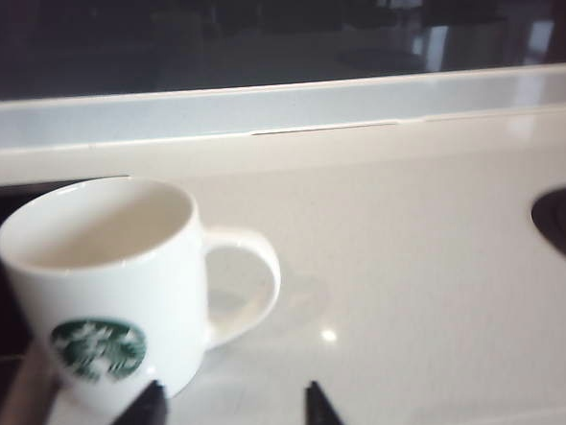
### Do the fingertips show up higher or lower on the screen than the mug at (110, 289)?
lower

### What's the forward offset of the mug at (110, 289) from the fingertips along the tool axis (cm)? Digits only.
6.7

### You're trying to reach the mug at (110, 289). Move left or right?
left

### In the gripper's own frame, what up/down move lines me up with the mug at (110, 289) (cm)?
down: 2.5

